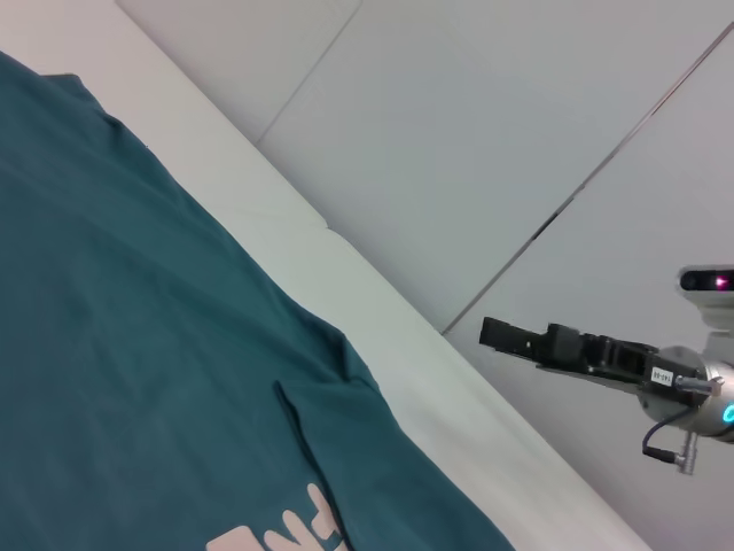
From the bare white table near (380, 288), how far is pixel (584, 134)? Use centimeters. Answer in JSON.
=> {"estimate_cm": 30.8}
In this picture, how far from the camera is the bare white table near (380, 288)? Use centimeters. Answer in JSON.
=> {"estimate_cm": 84.3}
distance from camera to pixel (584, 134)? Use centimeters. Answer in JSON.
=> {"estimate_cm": 84.6}
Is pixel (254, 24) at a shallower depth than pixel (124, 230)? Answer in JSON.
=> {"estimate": false}
